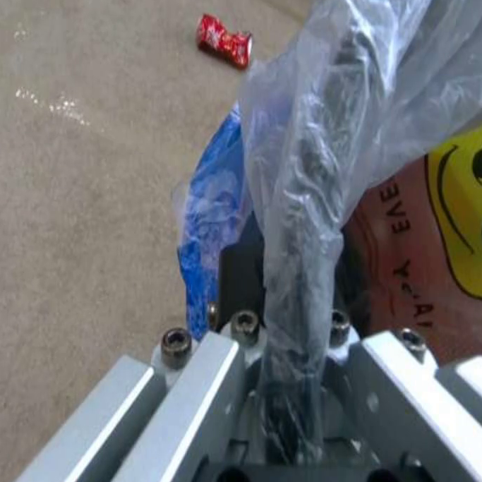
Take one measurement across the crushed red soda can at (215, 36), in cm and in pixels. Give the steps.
Actual span ~ 12.2 cm
Opposite edges: (197, 28), (250, 53)
Span in the image = sqrt((250 - 197)**2 + (53 - 28)**2) = 59 px
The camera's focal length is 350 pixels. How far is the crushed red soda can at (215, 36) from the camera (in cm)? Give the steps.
Depth = focal length * actual span / span in the image = 350 * 12.2 / 59 = 72.4 cm
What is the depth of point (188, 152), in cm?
60.9
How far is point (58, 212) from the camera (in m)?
0.469
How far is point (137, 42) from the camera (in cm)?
70.9
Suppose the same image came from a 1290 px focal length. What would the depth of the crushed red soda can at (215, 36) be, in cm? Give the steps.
Depth = focal length * actual span / span in the image = 1290 * 12.2 / 59 = 266.7 cm
